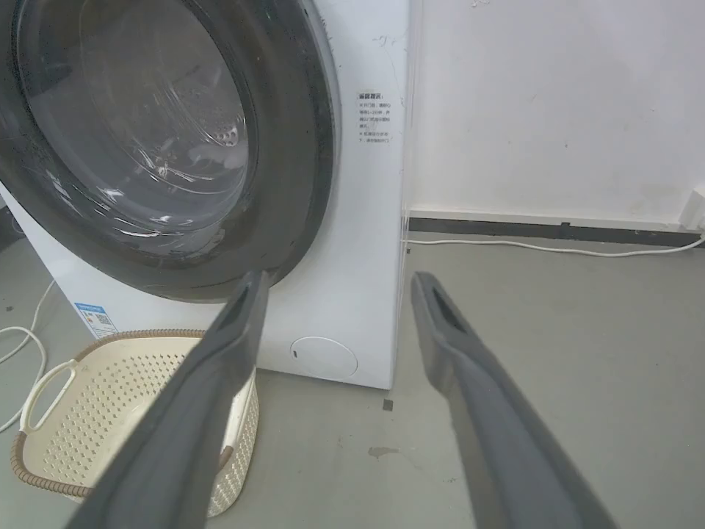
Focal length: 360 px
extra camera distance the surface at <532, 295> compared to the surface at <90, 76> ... 0.408 m
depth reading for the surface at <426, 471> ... 0.536 m
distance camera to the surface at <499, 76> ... 0.765 m
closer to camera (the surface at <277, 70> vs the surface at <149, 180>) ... the surface at <277, 70>
